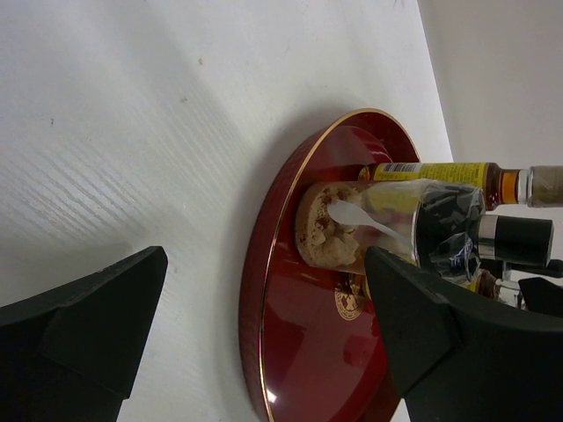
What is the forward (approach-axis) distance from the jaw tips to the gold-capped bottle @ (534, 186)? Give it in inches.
3.1in.
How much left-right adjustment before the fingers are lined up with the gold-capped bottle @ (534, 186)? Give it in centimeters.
Maybe 18.1cm to the right.
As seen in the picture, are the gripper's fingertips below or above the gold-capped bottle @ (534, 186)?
The gripper's fingertips appear below the gold-capped bottle @ (534, 186) in the picture.
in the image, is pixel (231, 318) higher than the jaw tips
No.
